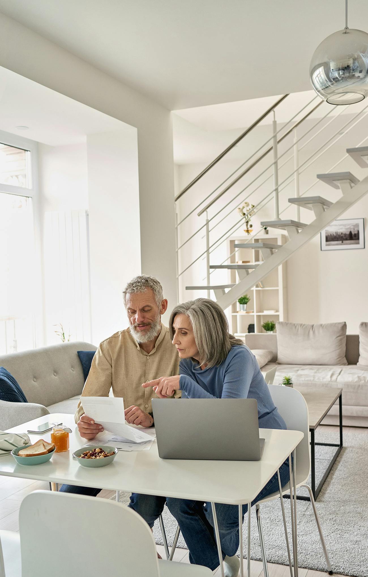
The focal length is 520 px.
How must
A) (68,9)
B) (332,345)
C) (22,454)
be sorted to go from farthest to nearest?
(332,345)
(68,9)
(22,454)

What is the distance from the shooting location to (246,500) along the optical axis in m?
1.27

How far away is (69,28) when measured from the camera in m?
3.12

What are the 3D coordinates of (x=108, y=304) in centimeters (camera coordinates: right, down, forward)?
(-64, 14, 440)

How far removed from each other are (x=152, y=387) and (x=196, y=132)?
176 inches

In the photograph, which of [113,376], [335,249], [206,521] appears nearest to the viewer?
[206,521]

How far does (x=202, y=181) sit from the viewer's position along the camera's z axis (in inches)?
310

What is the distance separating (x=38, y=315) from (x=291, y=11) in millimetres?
3772

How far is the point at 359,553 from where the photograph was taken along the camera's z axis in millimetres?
2373

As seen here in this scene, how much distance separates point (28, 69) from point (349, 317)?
5334 mm

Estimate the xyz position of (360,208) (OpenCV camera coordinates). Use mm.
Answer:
(2356, -1068, 6973)

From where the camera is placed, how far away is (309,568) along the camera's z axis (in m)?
2.29

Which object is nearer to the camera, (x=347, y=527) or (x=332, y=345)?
(x=347, y=527)

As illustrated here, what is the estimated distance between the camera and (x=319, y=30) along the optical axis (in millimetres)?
3316

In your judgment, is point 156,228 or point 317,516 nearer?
point 317,516

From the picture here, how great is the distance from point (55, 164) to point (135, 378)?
3717 millimetres

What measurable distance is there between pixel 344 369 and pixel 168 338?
311cm

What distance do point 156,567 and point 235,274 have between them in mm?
6449

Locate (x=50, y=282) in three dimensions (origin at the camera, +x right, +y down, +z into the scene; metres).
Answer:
(-1.42, -0.06, 5.54)

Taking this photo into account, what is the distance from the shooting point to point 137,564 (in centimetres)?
112

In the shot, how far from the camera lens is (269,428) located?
201 centimetres

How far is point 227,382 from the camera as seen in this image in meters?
1.90

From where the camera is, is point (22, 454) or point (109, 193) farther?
point (109, 193)
